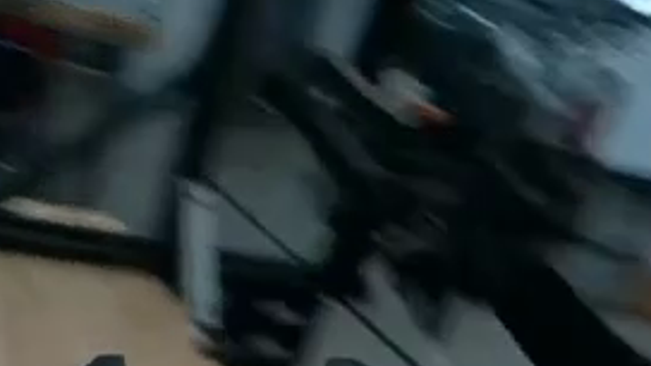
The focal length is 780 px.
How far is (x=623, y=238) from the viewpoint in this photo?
4667mm

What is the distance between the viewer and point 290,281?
92.7cm

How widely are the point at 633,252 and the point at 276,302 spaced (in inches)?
161.10

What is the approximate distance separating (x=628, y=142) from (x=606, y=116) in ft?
0.598

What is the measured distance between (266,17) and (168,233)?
24.6 cm

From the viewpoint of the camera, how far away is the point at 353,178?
2.987 feet

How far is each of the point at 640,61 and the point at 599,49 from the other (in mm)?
211

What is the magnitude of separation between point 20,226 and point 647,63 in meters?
4.437

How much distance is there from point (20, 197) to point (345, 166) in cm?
36.7

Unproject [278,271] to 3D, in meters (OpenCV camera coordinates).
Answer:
(-0.057, 0.105, 0.925)

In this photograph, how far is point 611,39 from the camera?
471.9cm

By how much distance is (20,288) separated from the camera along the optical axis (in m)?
0.676

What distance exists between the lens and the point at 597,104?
4735mm

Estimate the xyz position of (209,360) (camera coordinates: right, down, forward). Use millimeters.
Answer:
(-103, 157, 673)

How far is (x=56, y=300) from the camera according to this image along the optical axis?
0.676m

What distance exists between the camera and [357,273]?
0.926m

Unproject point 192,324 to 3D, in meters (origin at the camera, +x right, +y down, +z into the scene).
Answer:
(-0.129, 0.137, 0.737)

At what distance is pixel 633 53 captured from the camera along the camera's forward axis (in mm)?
4696
